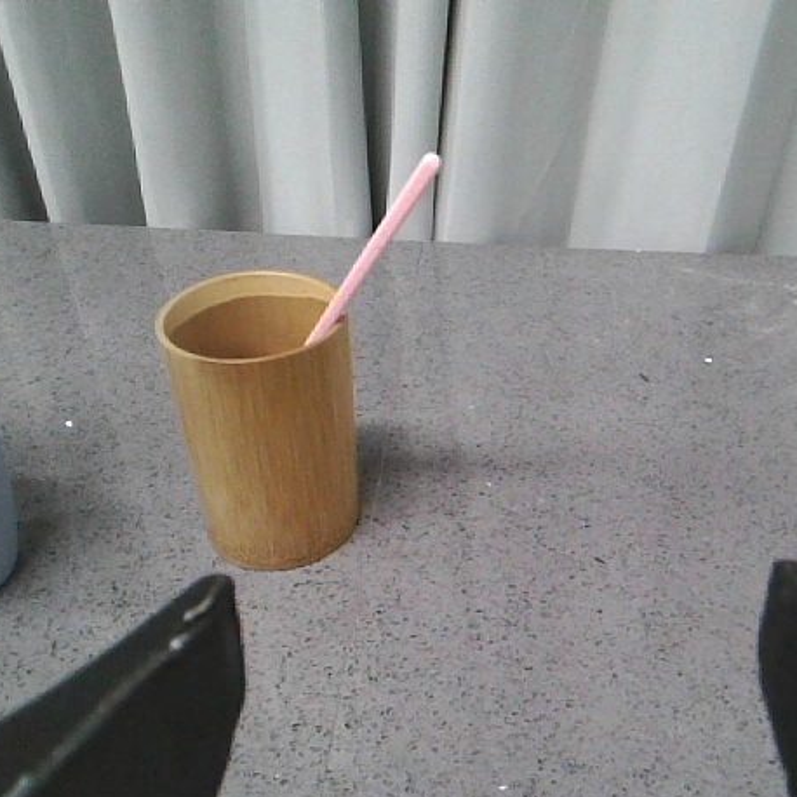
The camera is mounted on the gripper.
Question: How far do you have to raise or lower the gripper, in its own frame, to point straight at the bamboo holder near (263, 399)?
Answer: Down by 57 millimeters

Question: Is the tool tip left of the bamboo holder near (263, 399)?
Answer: No

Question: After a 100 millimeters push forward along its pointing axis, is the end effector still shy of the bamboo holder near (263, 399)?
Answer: Yes

